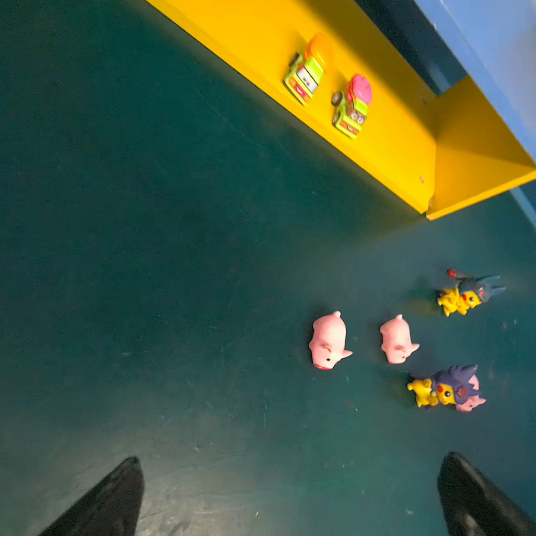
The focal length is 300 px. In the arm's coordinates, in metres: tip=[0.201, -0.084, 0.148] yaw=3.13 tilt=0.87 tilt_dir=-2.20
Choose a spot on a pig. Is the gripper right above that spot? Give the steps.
Pig: at (328, 337)
Spot straight below the gripper: (178, 405)
Error right in the picture ≈ 0.117 m
Error up in the picture ≈ 0.044 m
Picture right, in the arm's axes = (cos(yaw), sin(yaw)) = (cos(3.13), sin(3.13)) = (-1.000, 0.012)
Picture up, in the arm's axes = (-sin(yaw), cos(yaw)) = (-0.012, -1.000)
Move = error right × picture right + error up × picture up = 0.117 × (-1.000, 0.012) + 0.044 × (-0.012, -1.000) = (-0.118, -0.043) m
Target = tip + move = (0.201, -0.084) + (-0.118, -0.043) = (0.083, -0.127) m
Length of the move = √((-0.118)² + (-0.043)²) = 0.126 m
Lined up (within 0.02 m)? 0.126 ≥ 0.02, so no
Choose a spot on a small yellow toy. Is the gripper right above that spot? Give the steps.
Small yellow toy: at (420, 386)
Spot straight below the gripper: (178, 405)
Error right in the picture ≈ 0.257 m
Error up in the picture ≈ 0.000 m
Picture right, in the arm's axes = (cos(yaw), sin(yaw)) = (cos(3.13), sin(3.13)) = (-1.000, 0.012)
Picture up, in the arm's axes = (-sin(yaw), cos(yaw)) = (-0.012, -1.000)
Move = error right × picture right + error up × picture up = 0.257 × (-1.000, 0.012) + 0.000 × (-0.012, -1.000) = (-0.257, 0.003) m
Target = tip + move = (0.201, -0.084) + (-0.257, 0.003) = (-0.056, -0.081) m
Length of the move = √((-0.257)² + 0.003²) = 0.257 m
Lined up (within 0.02 m)? 0.257 ≥ 0.02, so no
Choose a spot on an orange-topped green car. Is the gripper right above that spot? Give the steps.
Orange-topped green car: at (307, 65)
Spot straight below the gripper: (178, 405)
Error right in the picture ≈ 0.081 m
Error up in the picture ≈ 0.267 m
Picture right, in the arm's axes = (cos(yaw), sin(yaw)) = (cos(3.13), sin(3.13)) = (-1.000, 0.012)
Picture up, in the arm's axes = (-sin(yaw), cos(yaw)) = (-0.012, -1.000)
Move = error right × picture right + error up × picture up = 0.081 × (-1.000, 0.012) + 0.267 × (-0.012, -1.000) = (-0.084, -0.266) m
Target = tip + move = (0.201, -0.084) + (-0.084, -0.266) = (0.117, -0.350) m
Length of the move = √((-0.084)² + (-0.266)²) = 0.279 m
Lined up (within 0.02 m)? 0.279 ≥ 0.02, so no
